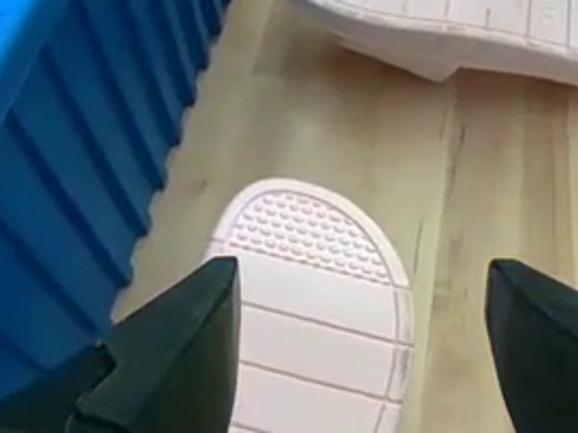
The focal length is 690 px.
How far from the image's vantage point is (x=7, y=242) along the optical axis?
0.253 m

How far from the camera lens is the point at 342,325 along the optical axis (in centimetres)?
29.9

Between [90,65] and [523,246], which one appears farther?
[523,246]

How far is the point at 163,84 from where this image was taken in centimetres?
38.8

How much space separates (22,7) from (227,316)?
0.167 meters

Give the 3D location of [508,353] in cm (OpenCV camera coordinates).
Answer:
(3.2, 2.0, 10.1)

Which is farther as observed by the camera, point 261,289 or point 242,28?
point 242,28

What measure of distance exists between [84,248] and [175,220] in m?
0.085

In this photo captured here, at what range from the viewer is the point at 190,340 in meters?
0.078

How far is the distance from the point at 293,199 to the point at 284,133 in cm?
11.7

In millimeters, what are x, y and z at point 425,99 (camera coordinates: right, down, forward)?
(87, -75, 436)

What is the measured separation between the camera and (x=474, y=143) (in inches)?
16.44

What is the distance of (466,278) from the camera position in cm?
37.7

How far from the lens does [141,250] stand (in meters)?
0.399

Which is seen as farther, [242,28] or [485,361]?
[242,28]

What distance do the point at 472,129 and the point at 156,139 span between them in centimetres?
19.1

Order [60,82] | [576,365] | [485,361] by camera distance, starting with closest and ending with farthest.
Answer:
[576,365]
[60,82]
[485,361]

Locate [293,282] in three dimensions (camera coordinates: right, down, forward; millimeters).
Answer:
(2, 28, 304)

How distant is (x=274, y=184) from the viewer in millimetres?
326

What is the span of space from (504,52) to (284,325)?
0.706 ft

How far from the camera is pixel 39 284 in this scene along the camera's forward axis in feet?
0.942

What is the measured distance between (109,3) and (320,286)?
0.155m

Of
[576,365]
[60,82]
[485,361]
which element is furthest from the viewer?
[485,361]
